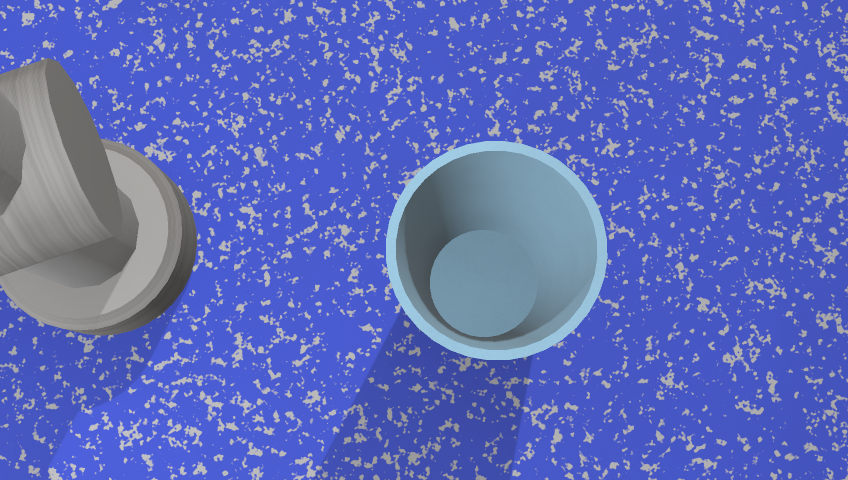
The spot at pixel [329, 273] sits 45.0 cm from the camera.
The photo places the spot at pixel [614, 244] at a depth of 45.1 cm.
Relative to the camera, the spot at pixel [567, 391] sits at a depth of 44.3 cm.
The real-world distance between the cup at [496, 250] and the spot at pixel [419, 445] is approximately 7.8 cm.
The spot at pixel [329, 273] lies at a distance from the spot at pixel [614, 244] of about 10.8 cm.
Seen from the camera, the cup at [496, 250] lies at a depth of 44.7 cm.
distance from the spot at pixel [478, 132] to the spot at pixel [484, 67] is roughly 2.6 cm
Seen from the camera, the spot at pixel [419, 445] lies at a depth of 44.0 cm.
